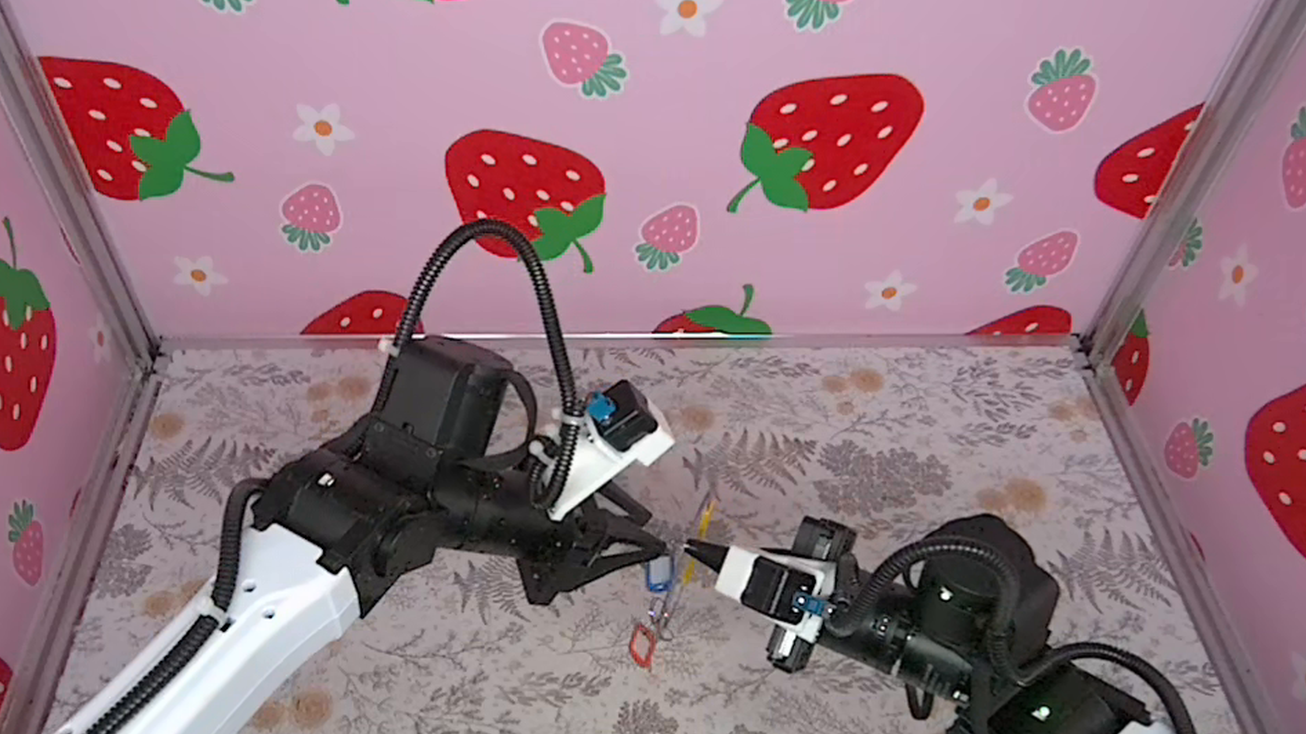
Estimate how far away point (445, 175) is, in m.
1.105
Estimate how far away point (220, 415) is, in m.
1.176
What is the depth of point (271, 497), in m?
0.535
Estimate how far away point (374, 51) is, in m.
0.982
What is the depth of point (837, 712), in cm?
93.6
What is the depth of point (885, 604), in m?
0.630
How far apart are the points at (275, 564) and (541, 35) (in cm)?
67.1
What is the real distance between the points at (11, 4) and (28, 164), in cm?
15.7
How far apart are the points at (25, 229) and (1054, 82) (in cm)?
104.9
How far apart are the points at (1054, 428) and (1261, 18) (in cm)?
44.9
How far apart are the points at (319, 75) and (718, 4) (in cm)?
39.9
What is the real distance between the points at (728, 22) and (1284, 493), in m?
0.697
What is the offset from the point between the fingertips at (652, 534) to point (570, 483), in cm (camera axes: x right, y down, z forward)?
-5.8, -4.1, -11.0
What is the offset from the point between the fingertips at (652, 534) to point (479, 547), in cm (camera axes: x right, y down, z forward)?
-11.5, 0.0, -8.4
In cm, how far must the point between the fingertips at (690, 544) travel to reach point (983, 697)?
21.2
